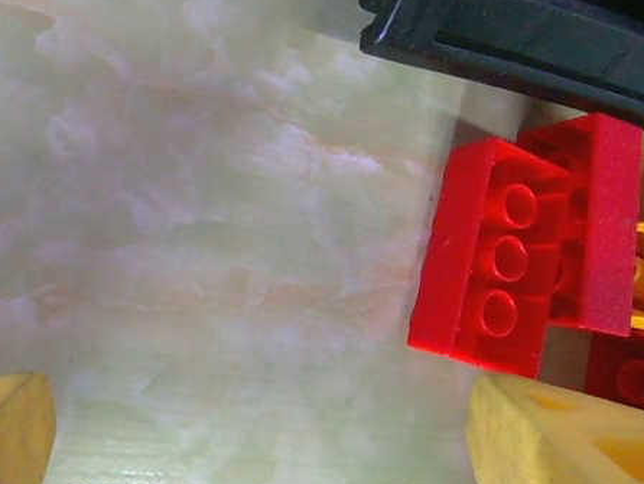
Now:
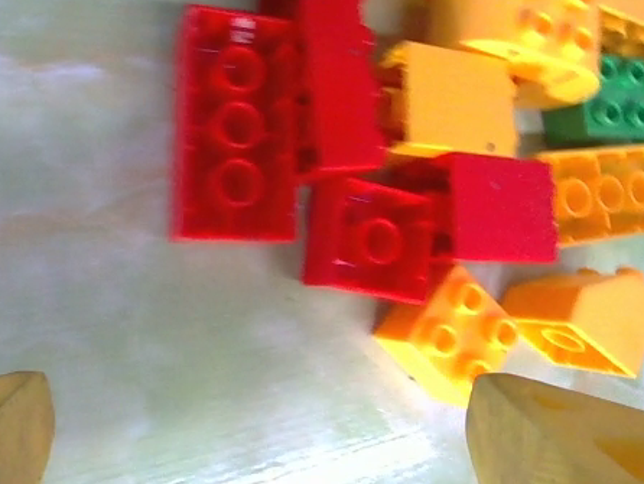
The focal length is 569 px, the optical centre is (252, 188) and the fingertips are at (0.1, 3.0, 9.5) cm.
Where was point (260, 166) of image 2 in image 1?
[516, 302]
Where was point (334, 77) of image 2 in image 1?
[608, 240]
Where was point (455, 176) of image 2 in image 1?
out of view
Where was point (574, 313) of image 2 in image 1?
out of view
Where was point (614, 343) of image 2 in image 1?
out of view
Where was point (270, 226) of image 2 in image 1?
[513, 361]
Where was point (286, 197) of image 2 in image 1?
[534, 338]
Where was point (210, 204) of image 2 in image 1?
[470, 326]
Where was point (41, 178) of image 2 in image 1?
[309, 253]
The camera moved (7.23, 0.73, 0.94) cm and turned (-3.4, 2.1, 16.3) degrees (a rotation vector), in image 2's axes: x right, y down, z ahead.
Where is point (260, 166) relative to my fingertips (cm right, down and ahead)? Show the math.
Same point in image 1: (516, 302)
Lens distortion: small
Without the rotation = (516, 302) rotated by (3.4, -2.1, -16.3) degrees = (506, 192)
Shift in x = 506 − 260 = 246 px
Pixels from centre = 506 − 252 = 254 px
Depth = (focal length × move right − pixels from centre × move ahead) / shift = (569 × 7.23 − 254 × 0.94) / 246 = (4113.87 − 238.76) / 246 = 3875.11 / 246 = 15.8 cm
Right of the camera = (x − centre x) × depth / focal length = (260 − 252) × 15.8 / 569 = 0.2 cm
Down from the camera = (y − centre y) × depth / focal length = (166 − 188) × 15.8 / 569 = -0.6 cm
From the fingertips = (right, down, depth) − fingertips = (0.2, -0.6, 15.8) − (0.1, 3.0, 9.5) = (0.1, -3.6, 6.3) cm
Between the fingers? no
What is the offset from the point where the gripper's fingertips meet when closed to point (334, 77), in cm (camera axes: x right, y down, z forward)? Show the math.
Same point in image 1: (608, 240)
Lens distortion: small
Without the rotation = (608, 240) rotated by (3.4, -2.1, -16.3) degrees = (576, 109)
Shift in x = 576 − 334 = 242 px
Pixels from centre = 576 − 252 = 324 px
Depth = (focal length × move right − pixels from centre × move ahead) / shift = (569 × 7.23 − 324 × 0.94) / 242 = (4113.87 − 304.56) / 242 = 3809.31 / 242 = 15.7 cm
Right of the camera = (x − centre x) × depth / focal length = (334 − 252) × 15.7 / 569 = 2.3 cm
Down from the camera = (y − centre y) × depth / focal length = (77 − 188) × 15.7 / 569 = -3.1 cm
From the fingertips = (right, down, depth) − fingertips = (2.3, -3.1, 15.7) − (0.1, 3.0, 9.5) = (2.2, -6.1, 6.2) cm
Between the fingers? no
